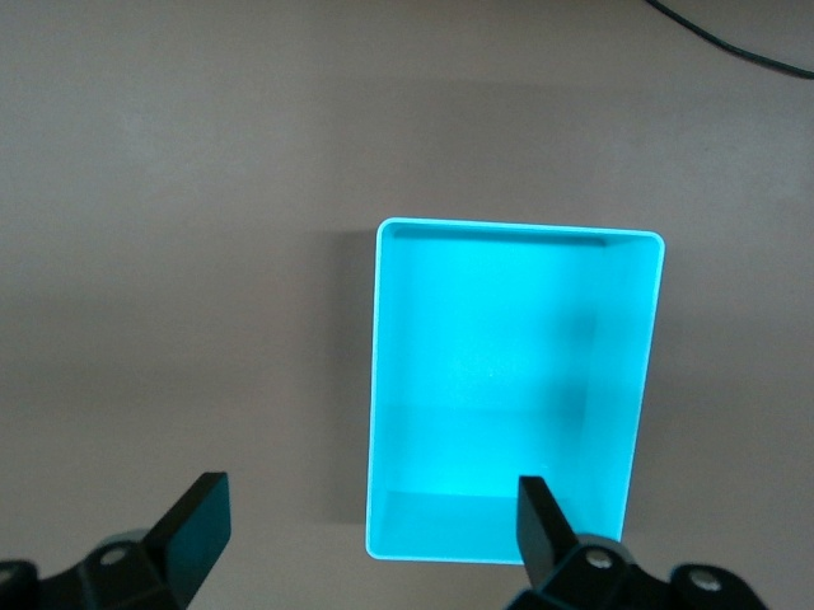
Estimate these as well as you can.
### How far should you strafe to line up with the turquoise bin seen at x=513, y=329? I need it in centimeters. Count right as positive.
12.1

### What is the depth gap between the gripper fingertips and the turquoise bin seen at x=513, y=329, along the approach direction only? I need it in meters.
0.350

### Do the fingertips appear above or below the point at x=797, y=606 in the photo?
above

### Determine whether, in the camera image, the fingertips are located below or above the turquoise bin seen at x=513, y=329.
below

